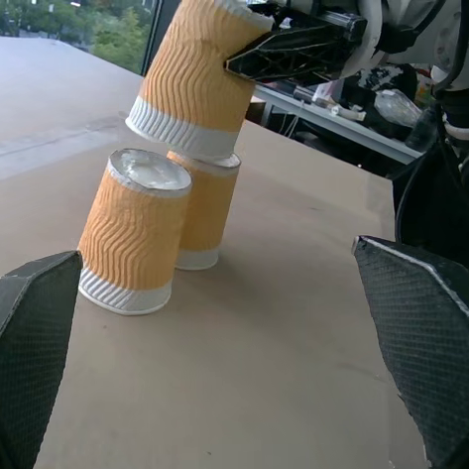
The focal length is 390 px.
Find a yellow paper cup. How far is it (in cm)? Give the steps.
Pixel: (130, 238)
Edges: (116, 312), (147, 152)
Size in the image = sqrt((147 - 116)**2 + (312 - 152)**2) = 163 px
Real size ~ 10.2 cm
Depth = focal length * real size / size in the image = 390 * 10.2 / 163 = 24.4 cm
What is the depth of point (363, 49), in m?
0.251
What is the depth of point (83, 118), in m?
0.514
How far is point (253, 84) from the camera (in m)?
0.257
